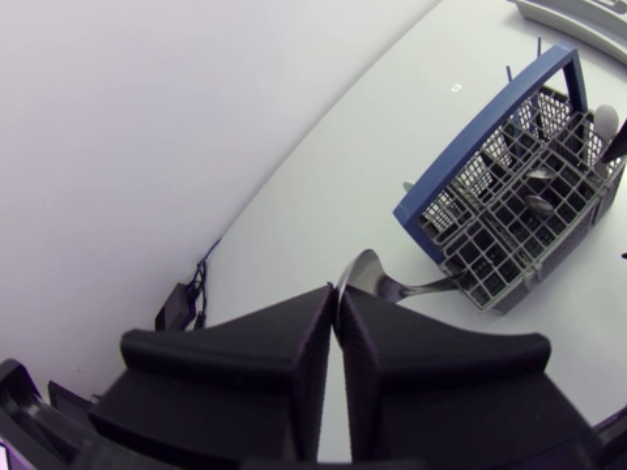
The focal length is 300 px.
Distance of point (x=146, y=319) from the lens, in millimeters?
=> 1006
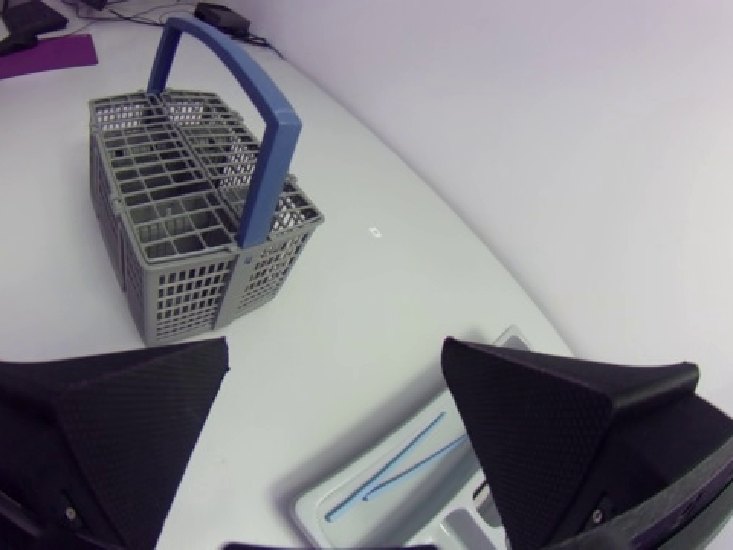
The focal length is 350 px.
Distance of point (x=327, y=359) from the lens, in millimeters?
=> 335
